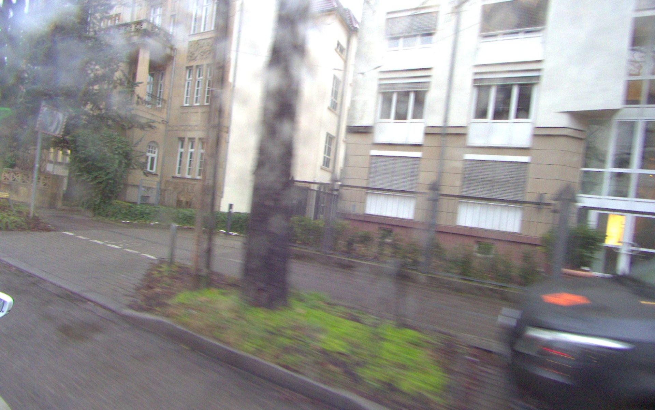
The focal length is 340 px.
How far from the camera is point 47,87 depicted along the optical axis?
13207mm

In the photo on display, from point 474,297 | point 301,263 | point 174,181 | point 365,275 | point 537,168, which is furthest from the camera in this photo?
point 174,181

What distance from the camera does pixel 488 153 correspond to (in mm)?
12368

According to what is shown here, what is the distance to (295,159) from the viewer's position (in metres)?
4.46

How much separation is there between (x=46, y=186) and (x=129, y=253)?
34.9ft

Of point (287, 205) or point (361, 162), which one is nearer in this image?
point (287, 205)

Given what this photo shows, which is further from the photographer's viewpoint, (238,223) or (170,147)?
(170,147)

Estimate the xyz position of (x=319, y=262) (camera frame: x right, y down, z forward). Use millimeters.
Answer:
(-232, 1188, 8558)

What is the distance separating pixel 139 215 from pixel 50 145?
6.20m

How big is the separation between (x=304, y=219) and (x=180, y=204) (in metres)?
9.49

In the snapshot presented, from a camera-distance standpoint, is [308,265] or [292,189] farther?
[308,265]

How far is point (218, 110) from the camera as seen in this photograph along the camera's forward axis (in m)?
4.86

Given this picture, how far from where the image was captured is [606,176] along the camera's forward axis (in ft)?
37.2

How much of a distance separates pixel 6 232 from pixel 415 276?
9.98 meters

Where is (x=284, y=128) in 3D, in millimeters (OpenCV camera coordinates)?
(-577, -1050, 4324)

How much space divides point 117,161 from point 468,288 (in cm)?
1260

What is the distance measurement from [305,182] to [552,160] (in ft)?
28.5

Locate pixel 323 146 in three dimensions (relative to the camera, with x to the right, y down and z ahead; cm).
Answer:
(-34, -441, 2286)

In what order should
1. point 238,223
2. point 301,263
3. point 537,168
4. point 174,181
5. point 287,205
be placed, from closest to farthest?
1. point 287,205
2. point 301,263
3. point 537,168
4. point 238,223
5. point 174,181

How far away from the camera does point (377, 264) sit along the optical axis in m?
8.03

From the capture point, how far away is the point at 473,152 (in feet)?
41.3

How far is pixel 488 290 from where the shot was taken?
6854 millimetres

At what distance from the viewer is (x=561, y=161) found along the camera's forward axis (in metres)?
11.4
